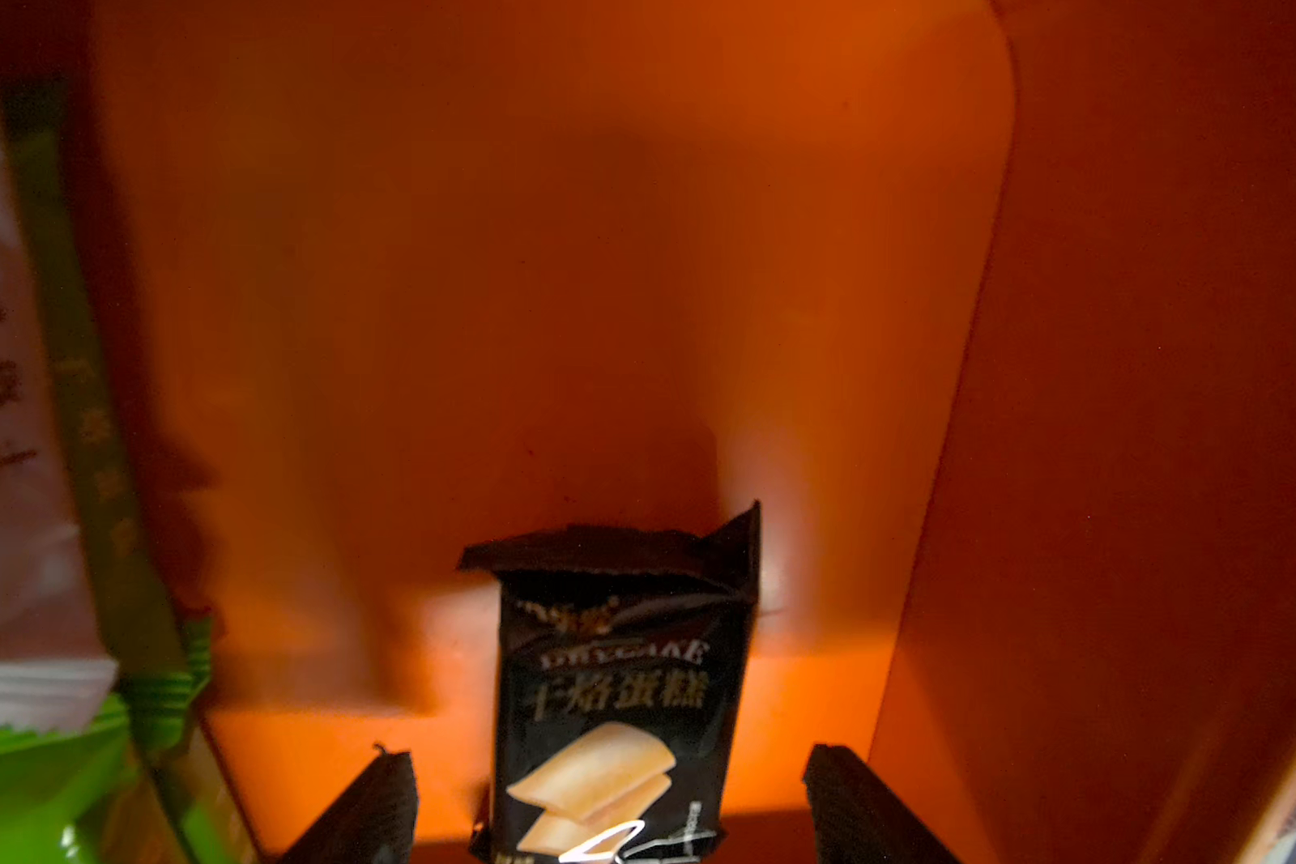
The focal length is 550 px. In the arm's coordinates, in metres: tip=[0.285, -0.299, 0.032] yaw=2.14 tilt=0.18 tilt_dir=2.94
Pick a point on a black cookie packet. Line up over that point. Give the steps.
Black cookie packet: pixel (611, 708)
Where the gripper would land: (612, 765)
Gap right in the image ~ -0.001 m
Gap up in the image ~ 0.012 m
Image right, in the arm's axes = (cos(yaw), sin(yaw)) = (cos(2.14), sin(2.14)) = (-0.539, 0.842)
Image up, in the arm's axes = (-sin(yaw), cos(yaw)) = (-0.842, -0.539)
Move = gap right * image right + gap up * image up = -0.001 * (-0.539, 0.842) + 0.012 * (-0.842, -0.539) = (-0.010, -0.007) m
Target = tip + move = (0.285, -0.299) + (-0.010, -0.007) = (0.275, -0.306) m
Length of the move = sqrt((-0.010)**2 + (-0.007)**2) = 0.012 m
Already lined up (within 0.02 m)? 0.012 < 0.02, so yes
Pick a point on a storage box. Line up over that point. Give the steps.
Storage box: pixel (1103, 407)
Where the gripper would land: (612, 765)
Gap right in the image ~ 0.062 m
Gap up in the image ~ 0.062 m
Image right, in the arm's axes = (cos(yaw), sin(yaw)) = (cos(2.14), sin(2.14)) = (-0.539, 0.842)
Image up, in the arm's axes = (-sin(yaw), cos(yaw)) = (-0.842, -0.539)
Move = gap right * image right + gap up * image up = 0.062 * (-0.539, 0.842) + 0.062 * (-0.842, -0.539) = (-0.086, 0.019) m
Target = tip + move = (0.285, -0.299) + (-0.086, 0.019) = (0.199, -0.280) m
Length of the move = sqrt((-0.086)**2 + 0.019**2) = 0.088 m
Already lined up (within 0.02 m)? 0.088 >= 0.02, so no
